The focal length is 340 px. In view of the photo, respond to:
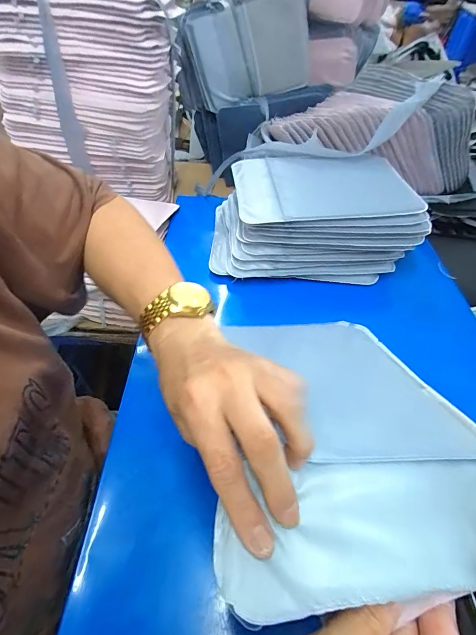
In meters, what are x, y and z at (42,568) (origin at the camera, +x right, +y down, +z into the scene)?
(-0.166, 0.212, 0.303)

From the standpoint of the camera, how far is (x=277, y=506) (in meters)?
0.191

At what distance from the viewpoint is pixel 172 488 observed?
0.384 meters

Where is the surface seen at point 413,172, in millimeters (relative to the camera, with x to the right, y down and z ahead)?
(387, -319, 713)

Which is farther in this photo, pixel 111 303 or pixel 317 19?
pixel 317 19

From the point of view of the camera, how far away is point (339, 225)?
53.8 centimetres

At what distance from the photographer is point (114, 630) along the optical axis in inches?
12.23

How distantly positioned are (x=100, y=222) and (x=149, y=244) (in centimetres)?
5.3

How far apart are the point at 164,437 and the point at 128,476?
0.179 ft

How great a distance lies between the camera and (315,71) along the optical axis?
3.434 ft

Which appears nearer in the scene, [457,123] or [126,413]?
[126,413]

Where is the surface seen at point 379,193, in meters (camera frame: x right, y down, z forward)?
(0.236, -0.207, 0.542)

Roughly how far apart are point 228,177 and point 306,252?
0.583 m

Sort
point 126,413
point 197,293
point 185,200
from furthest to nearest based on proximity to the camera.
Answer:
1. point 185,200
2. point 126,413
3. point 197,293

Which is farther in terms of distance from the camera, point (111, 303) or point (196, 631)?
point (111, 303)

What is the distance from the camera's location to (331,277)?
60.2 cm

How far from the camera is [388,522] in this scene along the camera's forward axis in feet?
0.664

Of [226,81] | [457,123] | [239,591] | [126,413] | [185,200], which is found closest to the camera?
[239,591]

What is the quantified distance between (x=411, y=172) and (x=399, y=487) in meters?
0.710

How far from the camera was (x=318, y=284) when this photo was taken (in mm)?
606

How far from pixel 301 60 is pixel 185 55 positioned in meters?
0.318

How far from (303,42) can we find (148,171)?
542 millimetres

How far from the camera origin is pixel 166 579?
33.3cm
